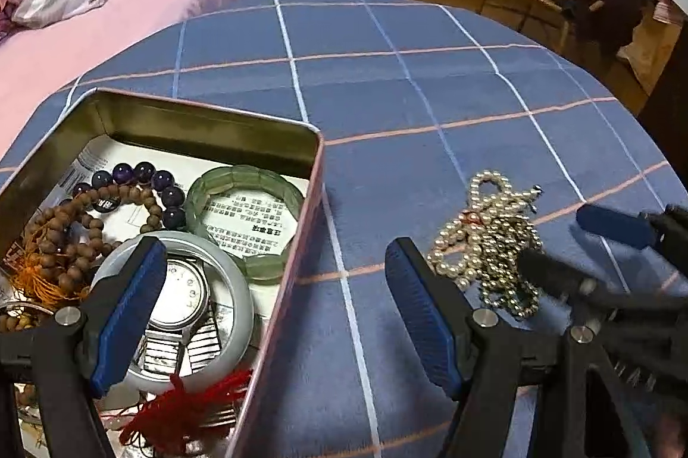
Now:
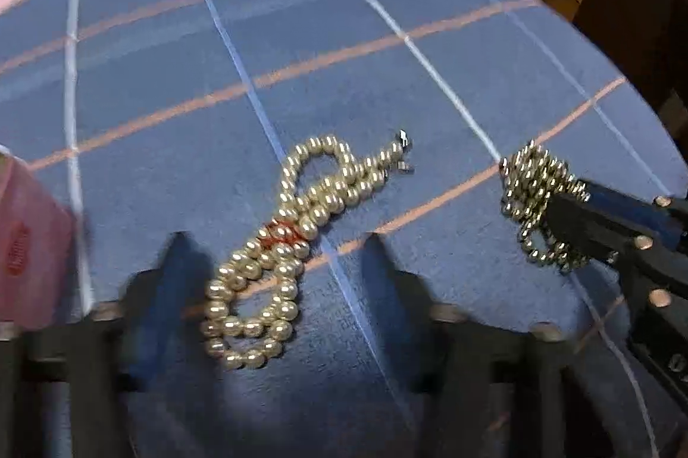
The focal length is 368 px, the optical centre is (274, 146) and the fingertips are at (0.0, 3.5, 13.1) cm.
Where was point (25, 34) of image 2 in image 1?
[240, 43]
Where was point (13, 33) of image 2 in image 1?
[221, 37]
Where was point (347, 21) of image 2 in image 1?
[493, 94]
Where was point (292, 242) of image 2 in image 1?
[479, 224]
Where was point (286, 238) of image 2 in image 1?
[476, 220]
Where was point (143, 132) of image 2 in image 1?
[367, 141]
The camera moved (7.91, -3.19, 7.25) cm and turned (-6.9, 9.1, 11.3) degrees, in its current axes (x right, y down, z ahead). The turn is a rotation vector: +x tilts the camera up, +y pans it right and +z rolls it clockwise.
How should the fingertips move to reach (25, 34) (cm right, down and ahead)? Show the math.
In image 1: (240, 43)
Lens distortion: too large to triangulate
Depth by eye ≈ 20.8 cm
Right of the camera ≈ -17.6 cm
Down from the camera ≈ -8.0 cm
From the fingertips = (right, down, depth) - fingertips = (-17.6, -8.0, 20.8) - (0.0, 3.5, 13.1) = (-17.6, -11.5, 7.7) cm
Between the fingers? no
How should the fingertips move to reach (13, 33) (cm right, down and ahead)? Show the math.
In image 1: (221, 37)
Lens distortion: too large to triangulate
Depth by eye ≈ 21.1 cm
Right of the camera ≈ -19.2 cm
Down from the camera ≈ -8.4 cm
From the fingertips = (right, down, depth) - fingertips = (-19.2, -8.4, 21.1) - (0.0, 3.5, 13.1) = (-19.2, -11.9, 8.0) cm
Between the fingers? no
